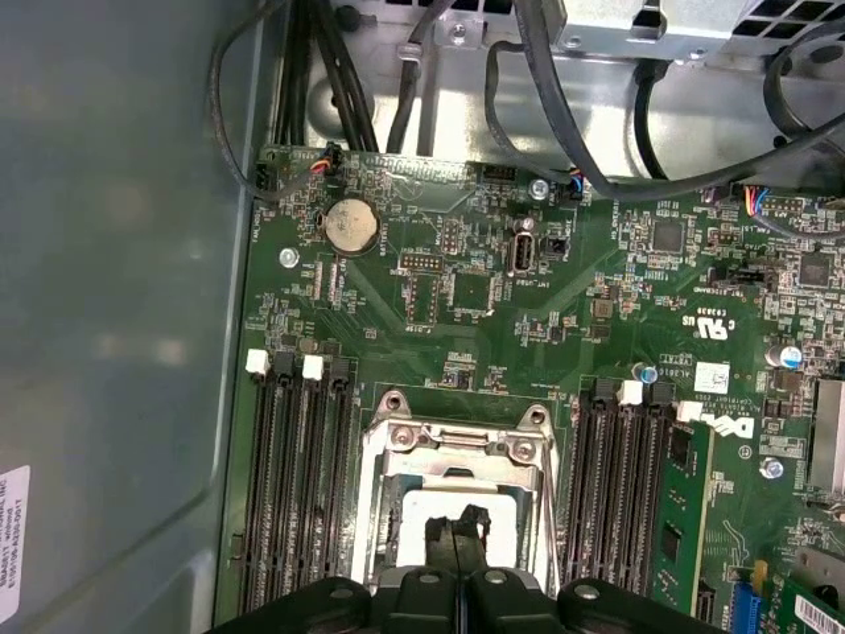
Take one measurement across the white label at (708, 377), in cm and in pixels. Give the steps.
Real span ≈ 1.3 cm
Endpoints: (695, 376), (727, 379)
Span in pixels = √((727 - 695)² + (379 - 376)²) = 32 px
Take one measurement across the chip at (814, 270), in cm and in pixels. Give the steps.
Real span ≈ 1.3 cm
Endpoints: (813, 286), (816, 253)
Span in pixels = √((816 - 813)² + (286 - 253)²) = 33 px
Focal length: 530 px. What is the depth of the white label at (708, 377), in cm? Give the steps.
Depth = focal length × real span / span in pixels = 530 × 1.3 / 32 = 21.5 cm
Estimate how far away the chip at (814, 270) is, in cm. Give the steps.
Depth = focal length × real span / span in pixels = 530 × 1.3 / 33 = 20.9 cm
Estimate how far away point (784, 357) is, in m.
0.20
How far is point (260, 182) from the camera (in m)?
0.20
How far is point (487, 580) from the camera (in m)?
0.11
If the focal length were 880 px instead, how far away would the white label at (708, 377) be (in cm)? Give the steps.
Depth = focal length × real span / span in pixels = 880 × 1.3 / 32 = 35.8 cm
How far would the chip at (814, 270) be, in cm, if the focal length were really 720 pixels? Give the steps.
Depth = focal length × real span / span in pixels = 720 × 1.3 / 33 = 28.4 cm
